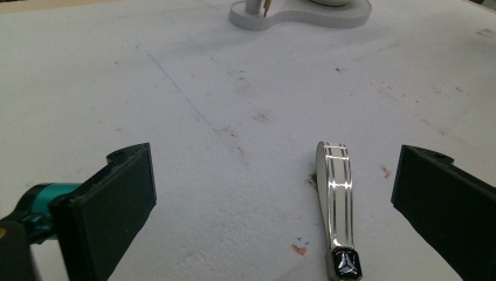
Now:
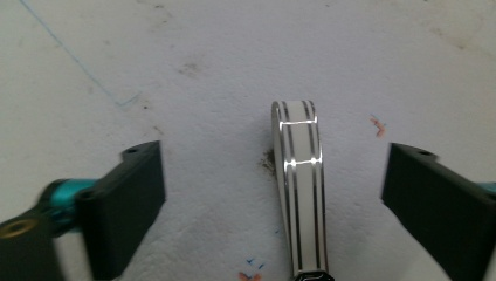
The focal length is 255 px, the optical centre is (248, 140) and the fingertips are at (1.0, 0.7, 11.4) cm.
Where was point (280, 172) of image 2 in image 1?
[323, 186]
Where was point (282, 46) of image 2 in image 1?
[321, 114]
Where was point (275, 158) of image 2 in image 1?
[317, 179]
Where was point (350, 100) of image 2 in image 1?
[367, 153]
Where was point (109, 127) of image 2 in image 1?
[208, 142]
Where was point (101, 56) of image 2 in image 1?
[204, 101]
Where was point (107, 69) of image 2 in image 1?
[208, 109]
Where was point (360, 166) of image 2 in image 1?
[374, 194]
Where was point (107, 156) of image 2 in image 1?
[206, 159]
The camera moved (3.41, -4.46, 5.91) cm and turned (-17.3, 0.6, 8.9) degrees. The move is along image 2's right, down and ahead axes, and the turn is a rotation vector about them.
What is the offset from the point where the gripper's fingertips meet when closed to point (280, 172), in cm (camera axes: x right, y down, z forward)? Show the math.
Match in image 1: (323, 186)
Lens distortion: small
Corrected for the turn = (323, 186) rotated by (17.3, -0.6, -8.9) degrees = (320, 97)
Parallax in y = 97 - 172 = -75 px
Pixels from centre = 97 - 140 = -43 px
Depth = (focal length * move down - pixels from centre * move ahead) / parallax = (255 * (-4.46) - (-43) * 5.91) / (-75) = (-1137.3 - (-254.13)) / (-75) = -883.17 / (-75) = 11.8 cm
Right of the camera = (x - centre x) * depth / focal length = (280 - 248) * 11.8 / 255 = 1.5 cm
Down from the camera = (y - centre y) * depth / focal length = (172 - 140) * 11.8 / 255 = 1.5 cm
From the fingertips = (right, down, depth) - fingertips = (1.5, 1.5, 11.8) - (1.0, 0.7, 11.4) = (0.5, 0.8, 0.4) cm
Between the fingers? yes
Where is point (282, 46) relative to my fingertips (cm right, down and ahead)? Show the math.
Match in image 1: (321, 114)
Lens distortion: small
Corrected for the turn = (321, 114) rotated by (17.3, -0.6, -8.9) degrees = (313, 19)
Parallax in x = 313 - 282 = 31 px
Pixels from centre = 313 - 248 = 65 px
Depth = (focal length * move right - pixels from centre * move ahead) / parallax = (255 * 3.41 - 65 * 5.91) / 31 = (869.55 - 384.15) / 31 = 485.4 / 31 = 15.7 cm
Right of the camera = (x - centre x) * depth / focal length = (282 - 248) * 15.7 / 255 = 2.1 cm
Down from the camera = (y - centre y) * depth / focal length = (46 - 140) * 15.7 / 255 = -5.8 cm
From the fingertips = (right, down, depth) - fingertips = (2.1, -5.8, 15.7) - (1.0, 0.7, 11.4) = (1.1, -6.5, 4.3) cm
Between the fingers? no
